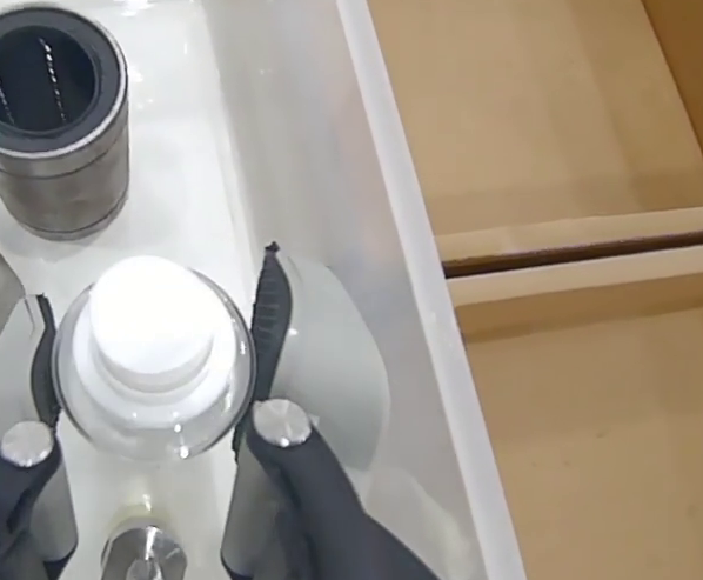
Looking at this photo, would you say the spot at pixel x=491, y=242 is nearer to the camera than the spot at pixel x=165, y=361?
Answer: no
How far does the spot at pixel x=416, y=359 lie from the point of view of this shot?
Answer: approx. 13.6 centimeters
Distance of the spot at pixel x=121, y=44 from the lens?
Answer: approx. 22.3 centimeters
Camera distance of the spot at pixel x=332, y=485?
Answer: approx. 8.4 centimeters
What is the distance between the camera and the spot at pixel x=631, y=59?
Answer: approx. 30.2 centimeters
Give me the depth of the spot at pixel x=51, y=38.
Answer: approx. 14.8 centimeters
